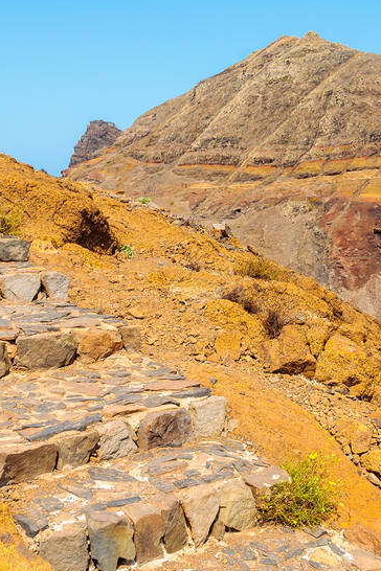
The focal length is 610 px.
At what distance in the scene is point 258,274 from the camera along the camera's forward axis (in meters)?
9.67

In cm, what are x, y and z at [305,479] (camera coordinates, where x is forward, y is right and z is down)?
(425, 82, 139)

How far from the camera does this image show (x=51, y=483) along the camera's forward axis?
12.3 ft

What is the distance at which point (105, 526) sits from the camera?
3.31 m

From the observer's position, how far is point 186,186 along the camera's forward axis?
145ft

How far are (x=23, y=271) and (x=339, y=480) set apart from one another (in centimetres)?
374

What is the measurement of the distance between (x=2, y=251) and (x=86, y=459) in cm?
342

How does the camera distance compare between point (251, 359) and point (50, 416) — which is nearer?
point (50, 416)

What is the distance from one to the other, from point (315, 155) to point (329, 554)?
4026 cm

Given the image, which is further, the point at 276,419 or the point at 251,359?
the point at 251,359

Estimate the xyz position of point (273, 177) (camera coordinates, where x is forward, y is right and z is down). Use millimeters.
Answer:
(41783, 5721, -7388)

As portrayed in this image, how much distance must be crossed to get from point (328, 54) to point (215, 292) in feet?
161

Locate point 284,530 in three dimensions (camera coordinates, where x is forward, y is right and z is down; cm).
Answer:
(404, 64, 167)

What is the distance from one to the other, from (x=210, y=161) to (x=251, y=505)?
142ft

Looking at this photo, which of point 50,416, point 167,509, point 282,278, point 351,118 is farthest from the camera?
point 351,118

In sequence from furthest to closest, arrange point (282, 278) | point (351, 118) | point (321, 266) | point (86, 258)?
point (351, 118)
point (321, 266)
point (282, 278)
point (86, 258)

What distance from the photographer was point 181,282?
7977mm

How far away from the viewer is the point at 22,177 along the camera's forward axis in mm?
8802

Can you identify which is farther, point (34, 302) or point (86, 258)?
point (86, 258)

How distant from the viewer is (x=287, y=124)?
150 ft

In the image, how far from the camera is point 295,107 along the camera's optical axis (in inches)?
1859

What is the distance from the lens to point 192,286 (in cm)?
788

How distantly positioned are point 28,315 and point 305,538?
10.2 ft
